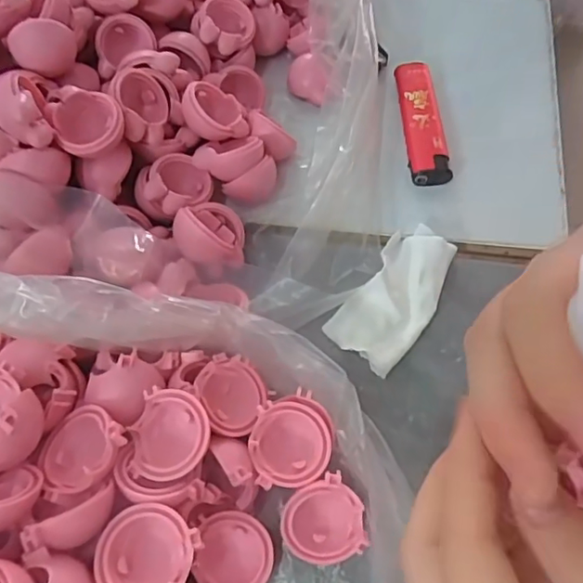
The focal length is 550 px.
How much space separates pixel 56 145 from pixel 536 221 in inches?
8.65

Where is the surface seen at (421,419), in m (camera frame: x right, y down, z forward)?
(0.053, 0.052, 0.222)

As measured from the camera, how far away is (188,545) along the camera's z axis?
172 mm

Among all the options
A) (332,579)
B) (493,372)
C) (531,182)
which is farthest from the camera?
(531,182)

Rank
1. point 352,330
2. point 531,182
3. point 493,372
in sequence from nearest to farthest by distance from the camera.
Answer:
1. point 493,372
2. point 352,330
3. point 531,182

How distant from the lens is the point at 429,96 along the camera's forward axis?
290 millimetres

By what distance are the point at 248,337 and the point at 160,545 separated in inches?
3.05

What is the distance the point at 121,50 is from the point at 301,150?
0.106 m

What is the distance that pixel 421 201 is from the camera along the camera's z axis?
27.1cm

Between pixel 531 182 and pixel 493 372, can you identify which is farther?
pixel 531 182

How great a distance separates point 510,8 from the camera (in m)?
0.335

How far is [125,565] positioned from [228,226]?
0.471 feet

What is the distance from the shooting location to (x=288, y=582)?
0.650 feet

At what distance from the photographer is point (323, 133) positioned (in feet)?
0.904

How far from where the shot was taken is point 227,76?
11.46 inches

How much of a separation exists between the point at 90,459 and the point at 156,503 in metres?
0.031

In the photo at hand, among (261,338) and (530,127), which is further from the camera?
(530,127)

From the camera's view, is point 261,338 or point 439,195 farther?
point 439,195

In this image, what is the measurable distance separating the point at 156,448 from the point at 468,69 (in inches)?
10.44

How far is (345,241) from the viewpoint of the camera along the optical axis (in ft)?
0.869

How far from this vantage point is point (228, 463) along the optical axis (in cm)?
19.2

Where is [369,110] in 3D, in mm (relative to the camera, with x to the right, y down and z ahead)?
(40, -93, 280)

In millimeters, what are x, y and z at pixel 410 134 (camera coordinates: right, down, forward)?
(61, -81, 280)
